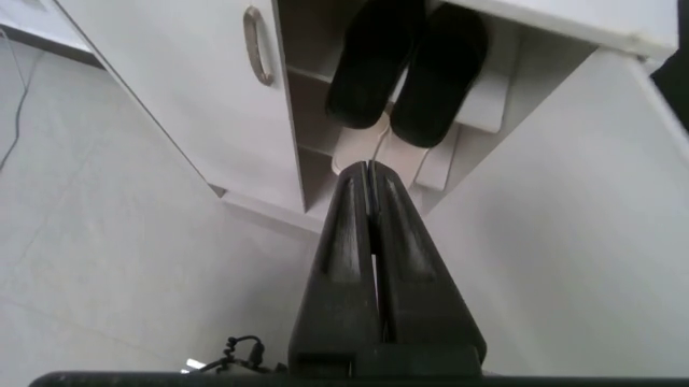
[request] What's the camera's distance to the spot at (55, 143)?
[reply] The spot at (55, 143) sits about 109.0cm away.
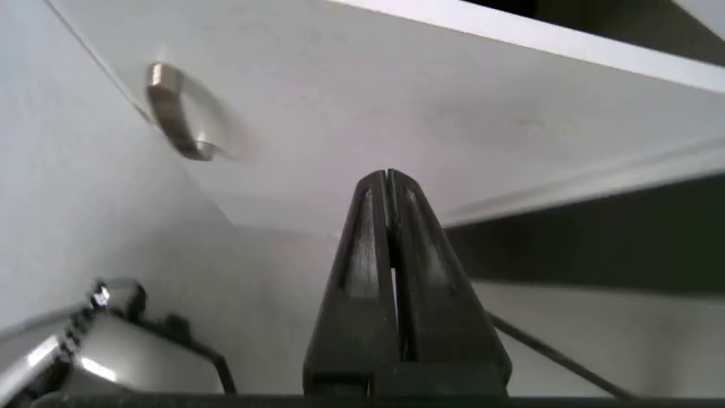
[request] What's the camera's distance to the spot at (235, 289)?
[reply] The spot at (235, 289) sits about 86.0cm away.
